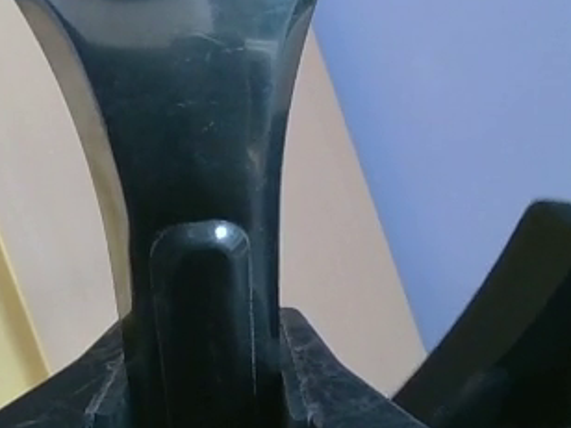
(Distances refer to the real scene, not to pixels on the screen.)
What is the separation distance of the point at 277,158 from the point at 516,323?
0.289 feet

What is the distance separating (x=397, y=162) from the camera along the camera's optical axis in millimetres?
735

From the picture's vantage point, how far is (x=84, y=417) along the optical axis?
3.36 inches

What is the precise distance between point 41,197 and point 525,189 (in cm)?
46.0

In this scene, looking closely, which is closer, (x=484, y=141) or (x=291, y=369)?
(x=291, y=369)

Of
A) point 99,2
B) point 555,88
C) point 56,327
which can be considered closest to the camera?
point 99,2

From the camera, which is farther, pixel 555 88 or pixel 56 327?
pixel 555 88

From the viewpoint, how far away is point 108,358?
0.109 m

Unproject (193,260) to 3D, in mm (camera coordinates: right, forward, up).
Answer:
(-12, 96, -6)

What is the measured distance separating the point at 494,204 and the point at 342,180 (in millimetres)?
146

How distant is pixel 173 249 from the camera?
9.6cm

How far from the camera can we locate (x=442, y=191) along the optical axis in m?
0.722

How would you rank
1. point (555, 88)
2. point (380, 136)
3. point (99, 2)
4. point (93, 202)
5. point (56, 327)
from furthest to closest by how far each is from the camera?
point (380, 136)
point (555, 88)
point (93, 202)
point (56, 327)
point (99, 2)

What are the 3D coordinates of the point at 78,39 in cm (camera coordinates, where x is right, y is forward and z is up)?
(-2.5, 8.8, 2.1)

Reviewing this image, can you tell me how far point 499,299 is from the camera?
17.0cm

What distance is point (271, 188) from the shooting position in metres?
0.099

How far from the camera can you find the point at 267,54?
0.304 feet

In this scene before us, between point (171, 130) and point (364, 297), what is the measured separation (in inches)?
23.66

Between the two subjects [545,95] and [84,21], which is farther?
[545,95]

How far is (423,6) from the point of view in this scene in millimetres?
690

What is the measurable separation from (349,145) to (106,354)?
0.639m

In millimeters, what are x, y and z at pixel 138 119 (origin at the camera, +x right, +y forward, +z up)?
(-19, 91, 12)

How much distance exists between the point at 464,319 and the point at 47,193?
0.290 m
